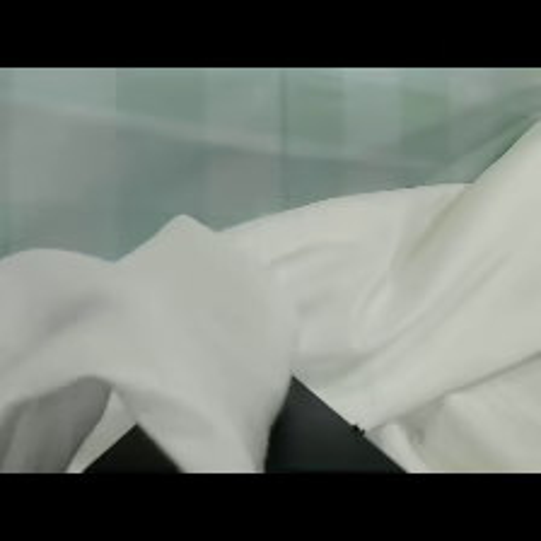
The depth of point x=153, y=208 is nine inches.
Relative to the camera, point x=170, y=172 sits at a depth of nine inches.
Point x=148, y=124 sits nine inches from the camera.
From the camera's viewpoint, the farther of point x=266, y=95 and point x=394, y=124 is point x=394, y=124.
